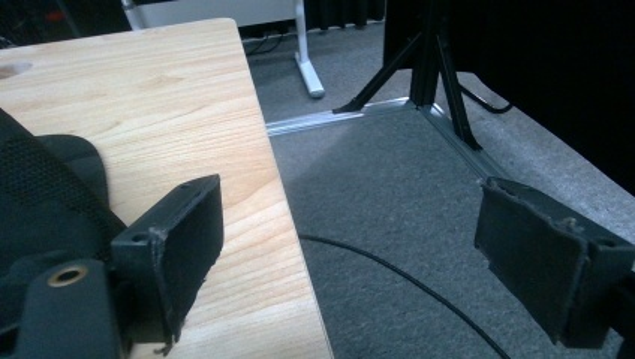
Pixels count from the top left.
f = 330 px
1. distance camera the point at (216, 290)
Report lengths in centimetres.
~13.9cm
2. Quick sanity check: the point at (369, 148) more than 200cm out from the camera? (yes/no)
no
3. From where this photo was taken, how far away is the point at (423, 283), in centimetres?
~78.1cm
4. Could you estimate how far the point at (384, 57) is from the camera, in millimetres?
~1333mm
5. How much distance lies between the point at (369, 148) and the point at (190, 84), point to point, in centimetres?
~94.5cm
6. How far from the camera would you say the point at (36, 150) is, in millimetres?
~128mm
